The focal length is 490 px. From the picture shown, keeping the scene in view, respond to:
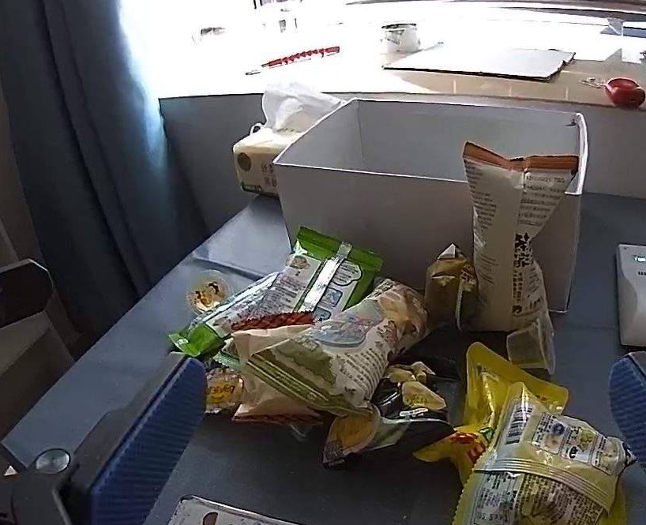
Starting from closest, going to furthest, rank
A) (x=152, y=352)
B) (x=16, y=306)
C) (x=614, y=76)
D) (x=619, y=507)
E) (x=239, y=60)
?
(x=16, y=306) → (x=619, y=507) → (x=152, y=352) → (x=614, y=76) → (x=239, y=60)

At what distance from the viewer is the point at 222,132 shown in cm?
80.7

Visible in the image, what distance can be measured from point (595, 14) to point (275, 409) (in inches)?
37.46

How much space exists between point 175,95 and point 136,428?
83.6 centimetres

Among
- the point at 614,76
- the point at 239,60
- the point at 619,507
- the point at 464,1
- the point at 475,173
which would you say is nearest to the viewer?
the point at 619,507

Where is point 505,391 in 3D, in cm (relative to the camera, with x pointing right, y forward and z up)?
(12.6, 32.0, -9.4)

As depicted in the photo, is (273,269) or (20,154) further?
(20,154)

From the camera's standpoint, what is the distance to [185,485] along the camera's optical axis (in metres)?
0.32

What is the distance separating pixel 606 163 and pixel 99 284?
93.3 centimetres

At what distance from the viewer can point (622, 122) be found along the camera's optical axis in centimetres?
48.7

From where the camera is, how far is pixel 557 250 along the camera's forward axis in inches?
14.46

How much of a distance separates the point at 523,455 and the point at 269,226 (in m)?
0.44

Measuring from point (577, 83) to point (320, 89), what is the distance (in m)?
0.38

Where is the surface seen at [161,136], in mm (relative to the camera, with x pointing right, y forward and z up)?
(-291, 808, 214)

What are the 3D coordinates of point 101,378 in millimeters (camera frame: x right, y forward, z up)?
(-217, 428, -114)

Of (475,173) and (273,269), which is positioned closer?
(475,173)

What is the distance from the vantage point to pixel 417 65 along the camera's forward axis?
2.385 ft

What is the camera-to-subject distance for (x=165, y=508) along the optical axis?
307 millimetres

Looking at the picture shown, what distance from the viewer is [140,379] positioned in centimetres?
42.3

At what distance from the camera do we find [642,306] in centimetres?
34.0

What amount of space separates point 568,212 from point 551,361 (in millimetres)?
119

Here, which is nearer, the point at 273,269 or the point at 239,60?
the point at 273,269

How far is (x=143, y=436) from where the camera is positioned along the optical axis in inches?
3.46
